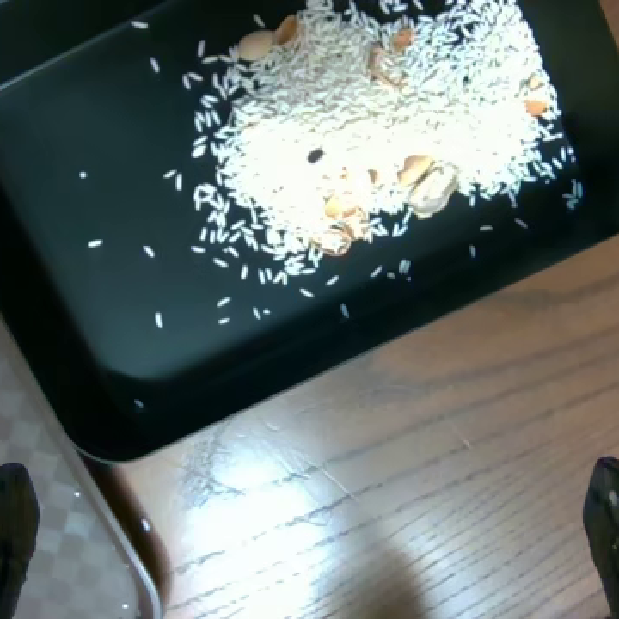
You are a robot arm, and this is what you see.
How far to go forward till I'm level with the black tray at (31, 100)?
19.9 cm
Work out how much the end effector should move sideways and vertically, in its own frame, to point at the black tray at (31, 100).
left 12.5 cm / up 5.2 cm
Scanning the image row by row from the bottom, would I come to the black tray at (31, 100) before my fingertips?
no
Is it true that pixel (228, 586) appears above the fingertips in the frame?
no
